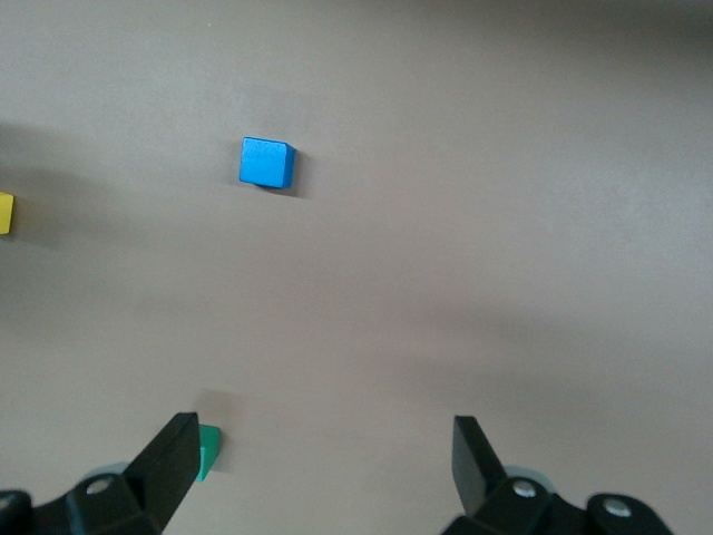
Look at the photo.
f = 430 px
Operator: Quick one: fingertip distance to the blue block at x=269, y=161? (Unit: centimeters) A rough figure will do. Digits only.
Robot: 37
